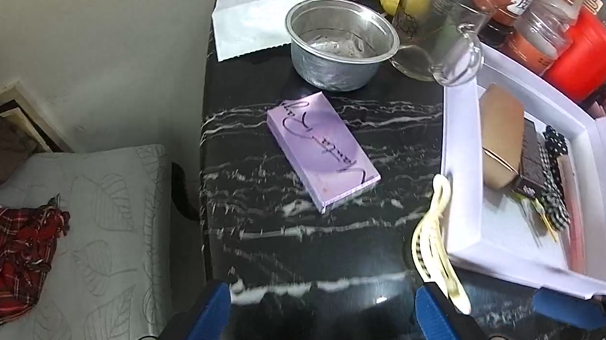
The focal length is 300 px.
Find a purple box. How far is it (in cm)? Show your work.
Pixel: (320, 147)
Edge pixels: (291, 165), (349, 131)
Size in pixels = √((349 − 291)² + (165 − 131)²) = 67 px
Real size ≈ 5.2 cm
Depth = focal length × real size / size in pixels = 300 × 5.2 / 67 = 23.3 cm
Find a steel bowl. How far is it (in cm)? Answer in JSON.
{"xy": [341, 40], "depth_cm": 26.7}
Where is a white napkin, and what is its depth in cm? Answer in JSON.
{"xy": [247, 20], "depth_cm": 26.4}
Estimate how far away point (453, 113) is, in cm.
25.0
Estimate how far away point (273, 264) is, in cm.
19.7
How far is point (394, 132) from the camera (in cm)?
25.3
